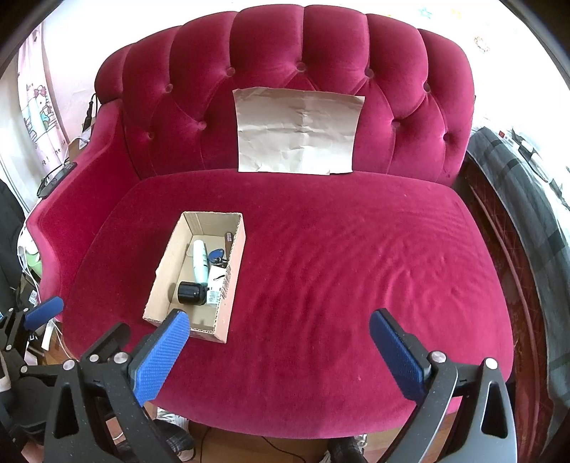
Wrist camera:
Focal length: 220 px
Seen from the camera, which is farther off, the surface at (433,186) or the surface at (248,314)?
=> the surface at (433,186)
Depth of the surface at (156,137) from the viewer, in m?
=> approx. 0.535 m
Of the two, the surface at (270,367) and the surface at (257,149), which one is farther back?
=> the surface at (257,149)
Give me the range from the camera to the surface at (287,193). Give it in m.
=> approx. 0.503 m
